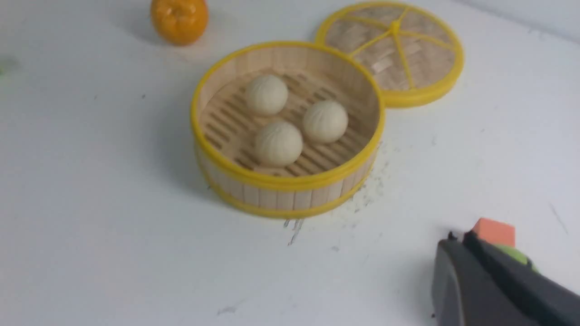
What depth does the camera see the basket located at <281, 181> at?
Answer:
~39.8 cm
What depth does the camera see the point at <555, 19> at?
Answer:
~65.9 cm
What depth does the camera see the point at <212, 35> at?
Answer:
~68.5 cm
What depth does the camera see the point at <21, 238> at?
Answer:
~44.9 cm
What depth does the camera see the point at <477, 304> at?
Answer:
~8.4 cm
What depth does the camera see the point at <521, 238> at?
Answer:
~43.8 cm
